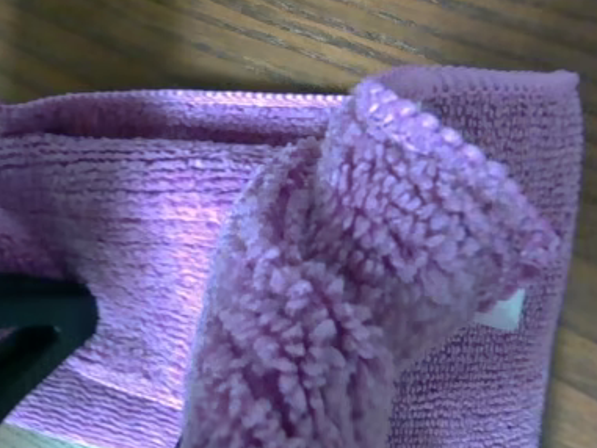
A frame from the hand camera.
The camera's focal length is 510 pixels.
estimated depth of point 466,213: 8.7 centimeters
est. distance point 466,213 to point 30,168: 12.3 centimeters
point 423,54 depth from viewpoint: 14.6 centimeters
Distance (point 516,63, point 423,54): 2.4 centimeters
